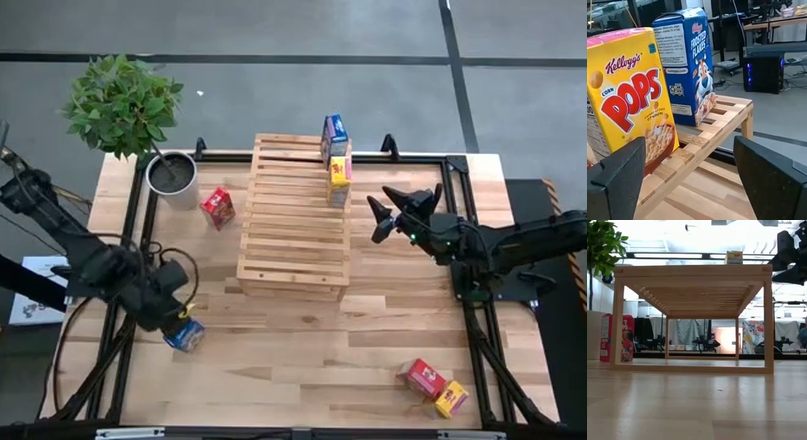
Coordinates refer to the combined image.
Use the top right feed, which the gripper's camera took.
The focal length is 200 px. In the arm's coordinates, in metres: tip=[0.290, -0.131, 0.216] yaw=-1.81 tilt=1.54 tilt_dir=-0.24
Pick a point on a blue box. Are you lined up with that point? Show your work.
Blue box: at (684, 61)
Going straight down, the gripper lands at: (707, 218)
Error right in the picture ≈ 0.009 m (measured in the arm's xy plane; from this camera angle, the point appears left of the landing spot)
Error up in the picture ≈ 0.118 m
Picture right, in the arm's axes = (cos(yaw), sin(yaw)) = (cos(-1.81), sin(-1.81)) = (-0.237, -0.972)
Picture up, in the arm's axes = (-sin(yaw), cos(yaw)) = (0.972, -0.237)
Move = error right × picture right + error up × picture up = 0.009 × (-0.237, -0.972) + 0.118 × (0.972, -0.237) = (0.113, -0.037) m
Target = tip + move = (0.290, -0.131) + (0.113, -0.037) = (0.403, -0.168) m
Distance to move = √(0.113² + (-0.037)²) = 0.119 m
Lined up (within 0.02 m)? 0.119 ≥ 0.02, so no
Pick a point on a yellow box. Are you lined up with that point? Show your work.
Yellow box: at (617, 98)
Going straight down, the gripper lands at: (707, 218)
Error right in the picture ≈ -0.048 m
Error up in the picture ≈ 0.051 m
Picture right, in the arm's axes = (cos(yaw), sin(yaw)) = (cos(-1.81), sin(-1.81)) = (-0.237, -0.972)
Picture up, in the arm's axes = (-sin(yaw), cos(yaw)) = (0.972, -0.237)
Move = error right × picture right + error up × picture up = -0.048 × (-0.237, -0.972) + 0.051 × (0.972, -0.237) = (0.061, 0.035) m
Target = tip + move = (0.290, -0.131) + (0.061, 0.035) = (0.351, -0.096) m
Distance to move = √(0.061² + 0.035²) = 0.070 m
Lined up (within 0.02 m)? 0.070 ≥ 0.02, so no
